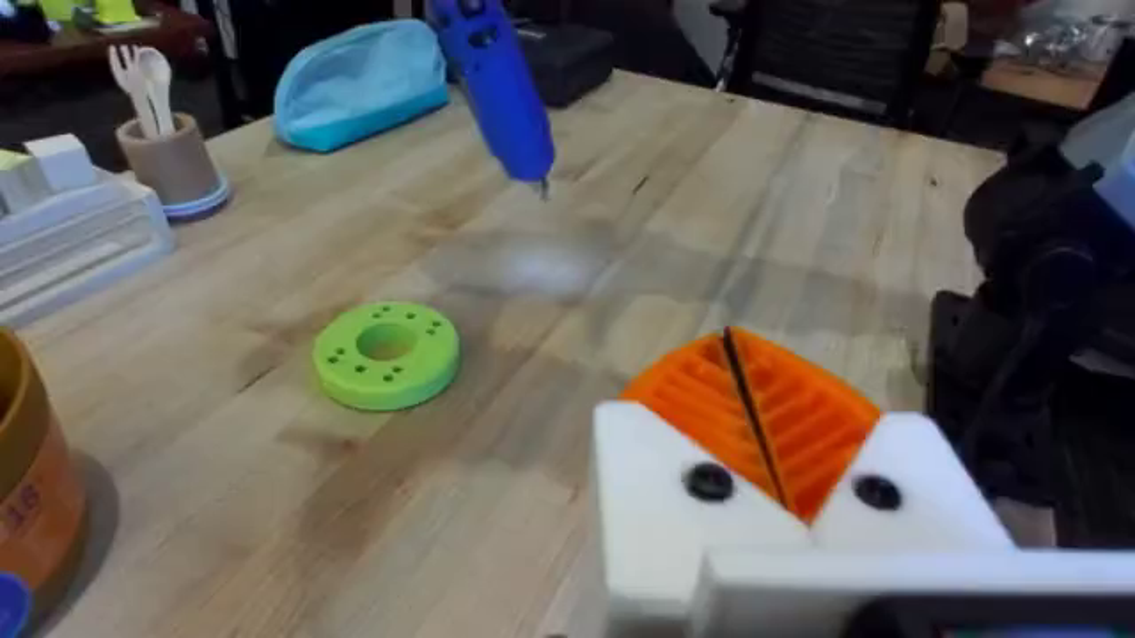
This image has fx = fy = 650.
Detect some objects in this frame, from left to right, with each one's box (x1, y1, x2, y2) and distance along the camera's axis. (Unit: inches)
1. orange jar: [0, 328, 87, 622]; 10.2 in
2. brown cup: [115, 113, 222, 206]; 20.4 in
3. light blue pouch: [275, 19, 449, 152]; 26.4 in
4. green ring: [312, 301, 459, 411]; 16.4 in
5. black case: [516, 23, 614, 108]; 30.5 in
6. black office chair: [709, 0, 940, 126]; 61.5 in

